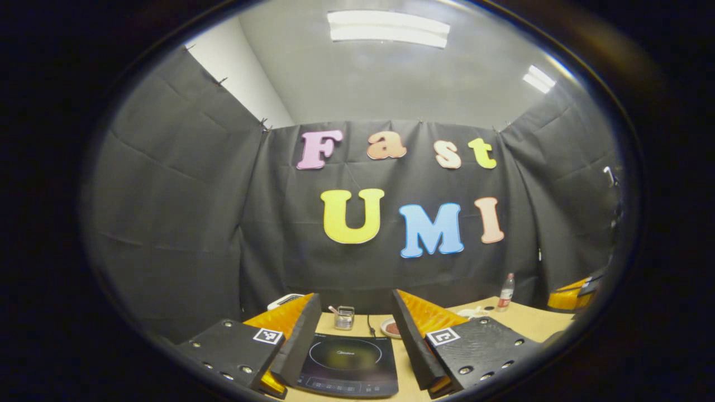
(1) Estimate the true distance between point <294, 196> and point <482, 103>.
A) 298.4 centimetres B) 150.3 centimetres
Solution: A) 298.4 centimetres
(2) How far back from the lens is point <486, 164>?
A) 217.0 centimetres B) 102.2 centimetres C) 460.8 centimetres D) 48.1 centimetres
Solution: B) 102.2 centimetres
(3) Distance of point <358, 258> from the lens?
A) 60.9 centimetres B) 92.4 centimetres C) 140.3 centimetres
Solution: B) 92.4 centimetres
